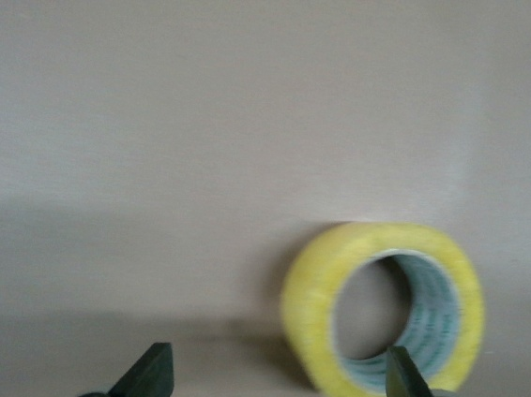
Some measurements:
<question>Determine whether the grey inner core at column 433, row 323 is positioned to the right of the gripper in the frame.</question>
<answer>yes</answer>
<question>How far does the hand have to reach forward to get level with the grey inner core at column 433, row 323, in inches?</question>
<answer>about 2.3 in</answer>
